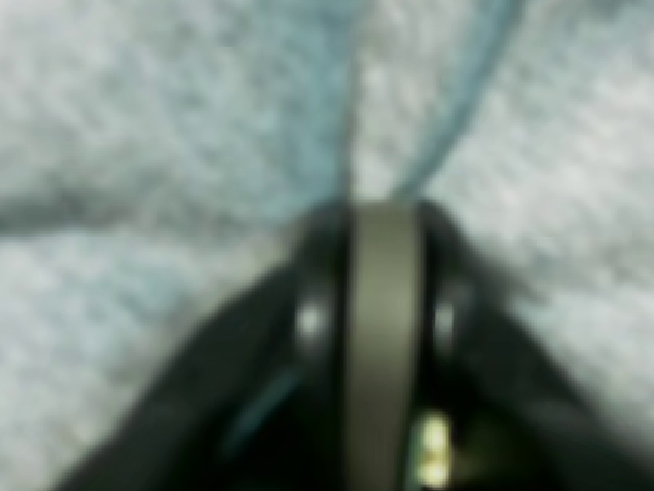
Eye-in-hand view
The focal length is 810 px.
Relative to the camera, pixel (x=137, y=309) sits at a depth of 11.3 centimeters.
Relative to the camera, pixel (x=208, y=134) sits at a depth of 11.1 centimeters.
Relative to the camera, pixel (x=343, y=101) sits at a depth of 11.7 centimeters.
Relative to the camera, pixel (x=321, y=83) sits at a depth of 11.5 centimeters.
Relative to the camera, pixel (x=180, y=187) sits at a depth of 11.3 centimeters.
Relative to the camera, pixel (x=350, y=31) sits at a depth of 11.6 centimeters.
